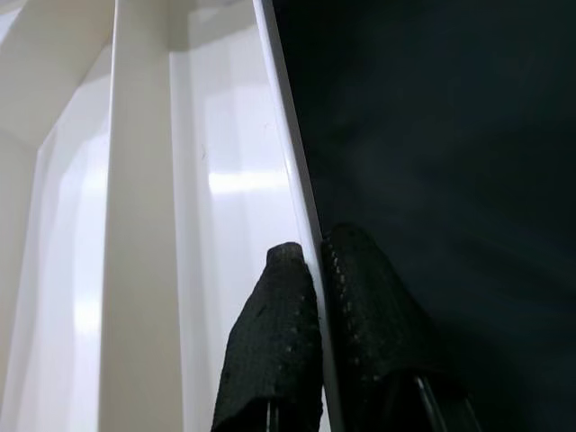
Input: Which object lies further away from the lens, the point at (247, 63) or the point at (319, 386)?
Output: point at (247, 63)
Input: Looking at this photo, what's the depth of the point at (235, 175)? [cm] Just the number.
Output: 15.2
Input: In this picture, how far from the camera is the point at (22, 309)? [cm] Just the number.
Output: 19.2
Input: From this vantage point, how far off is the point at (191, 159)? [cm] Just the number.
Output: 16.6
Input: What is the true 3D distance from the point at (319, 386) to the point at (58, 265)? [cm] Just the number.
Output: 18.4
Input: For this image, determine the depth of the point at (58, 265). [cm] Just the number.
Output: 19.4
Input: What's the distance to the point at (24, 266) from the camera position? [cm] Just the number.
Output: 20.4
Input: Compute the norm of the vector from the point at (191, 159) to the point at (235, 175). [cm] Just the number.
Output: 2.8
